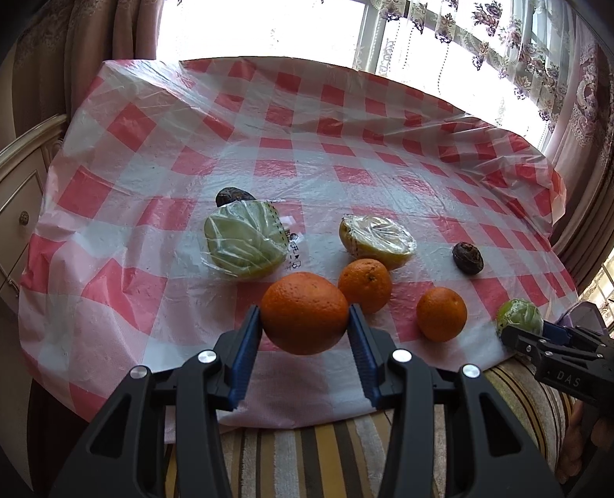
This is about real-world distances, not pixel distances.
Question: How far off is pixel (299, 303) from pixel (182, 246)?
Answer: The direct distance between pixel (182, 246) and pixel (299, 303) works out to 5.3 inches.

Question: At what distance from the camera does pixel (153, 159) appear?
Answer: As far as I can tell, pixel (153, 159) is 9.8 inches from the camera.

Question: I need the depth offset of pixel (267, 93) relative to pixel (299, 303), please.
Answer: In this image, pixel (267, 93) is behind pixel (299, 303) by roughly 13.4 inches.

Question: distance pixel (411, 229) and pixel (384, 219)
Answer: The distance of pixel (411, 229) from pixel (384, 219) is about 2.8 inches.

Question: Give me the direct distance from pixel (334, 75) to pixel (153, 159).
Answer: Measured in 3D, the distance from pixel (334, 75) to pixel (153, 159) is 18.4 inches.

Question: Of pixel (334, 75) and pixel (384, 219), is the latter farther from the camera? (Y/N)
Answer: N

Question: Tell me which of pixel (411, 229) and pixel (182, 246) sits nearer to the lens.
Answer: When pixel (411, 229) and pixel (182, 246) are compared by distance to the camera, the closer is pixel (182, 246).

